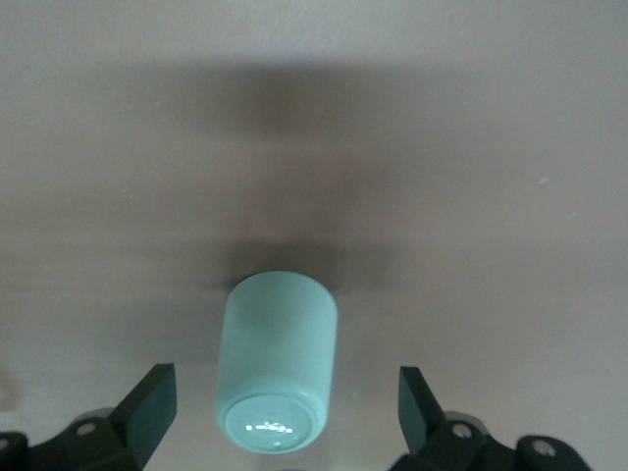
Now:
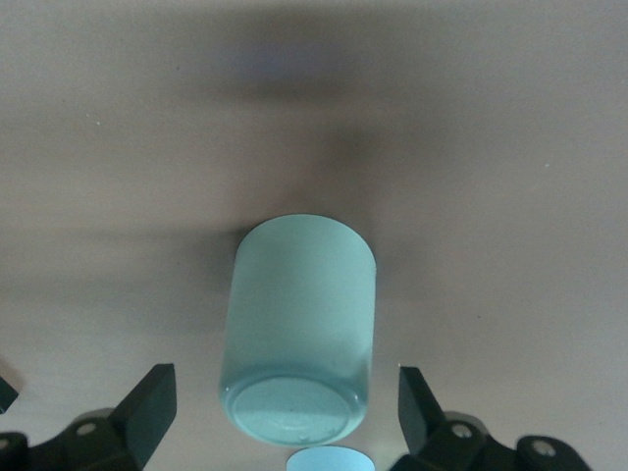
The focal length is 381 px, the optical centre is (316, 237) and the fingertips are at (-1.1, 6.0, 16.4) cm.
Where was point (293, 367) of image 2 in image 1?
[274, 387]
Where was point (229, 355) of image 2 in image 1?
[224, 376]
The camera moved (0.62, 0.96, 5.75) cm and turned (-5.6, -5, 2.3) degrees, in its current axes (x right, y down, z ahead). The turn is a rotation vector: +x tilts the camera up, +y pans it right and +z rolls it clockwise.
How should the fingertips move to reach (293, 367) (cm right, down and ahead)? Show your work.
Same point in image 1: (274, 387)
Lens distortion: small
With the camera's turn undone = (274, 387) rotated by (5.6, 5, -2.3) degrees = (313, 346)
Shift in y = 346 − 367 = -21 px
Pixels from centre = 346 − 237 = 109 px
Depth = (focal length × move down − pixels from centre × move ahead) / shift = (381 × 0.96 − 109 × 5.75) / (-21) = (365.76 − 626.75) / (-21) = -260.99 / (-21) = 12.4 cm
Right of the camera = (x − centre x) × depth / focal length = (293 − 316) × 12.4 / 381 = -0.7 cm
Down from the camera = (y − centre y) × depth / focal length = (367 − 237) × 12.4 / 381 = 4.2 cm
From the fingertips = (right, down, depth) − fingertips = (-0.7, 4.2, 12.4) − (-1.1, 6.0, 16.4) = (0.4, -1.8, -4.0) cm
Would the fingertips close on that exact spot? no
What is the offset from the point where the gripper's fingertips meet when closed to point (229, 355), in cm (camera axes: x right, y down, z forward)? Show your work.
Same point in image 1: (224, 376)
Lens distortion: small
With the camera's turn undone = (224, 376) rotated by (5.6, 5, -2.3) degrees = (265, 336)
Shift in x = 265 − 229 = 36 px
Pixels from centre = 265 − 316 = -51 px
Depth = (focal length × move right − pixels from centre × move ahead) / shift = (381 × 0.62 − (-51) × 5.75) / 36 = (236.22 − (-293.25)) / 36 = 529.47 / 36 = 14.7 cm
Right of the camera = (x − centre x) × depth / focal length = (229 − 316) × 14.7 / 381 = -3.4 cm
Down from the camera = (y − centre y) × depth / focal length = (355 − 237) × 14.7 / 381 = 4.6 cm
From the fingertips = (right, down, depth) − fingertips = (-3.4, 4.6, 14.7) − (-1.1, 6.0, 16.4) = (-2.3, -1.4, -1.7) cm
Would the fingertips close on that exact spot? maybe
